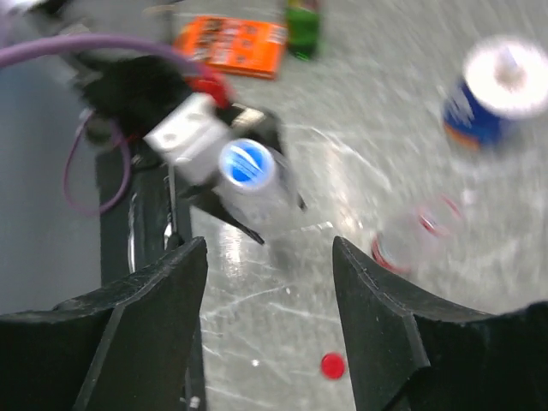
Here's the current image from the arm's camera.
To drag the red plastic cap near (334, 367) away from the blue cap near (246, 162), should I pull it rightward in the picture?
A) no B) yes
B)
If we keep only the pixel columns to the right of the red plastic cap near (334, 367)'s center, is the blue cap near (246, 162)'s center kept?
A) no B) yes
A)
